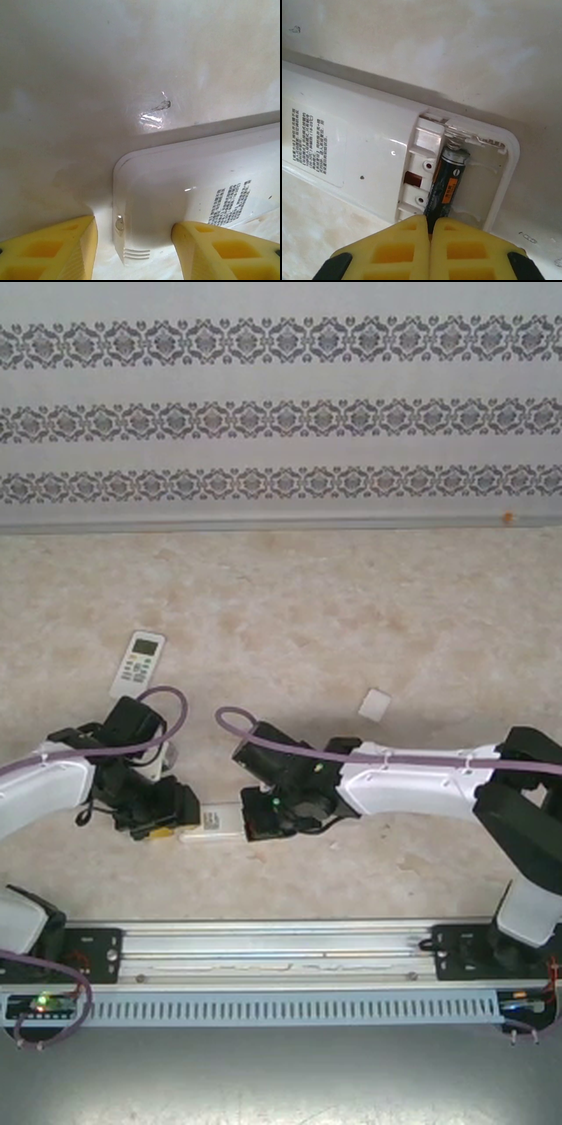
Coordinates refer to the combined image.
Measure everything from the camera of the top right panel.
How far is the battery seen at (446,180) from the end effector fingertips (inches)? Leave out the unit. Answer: 0.8
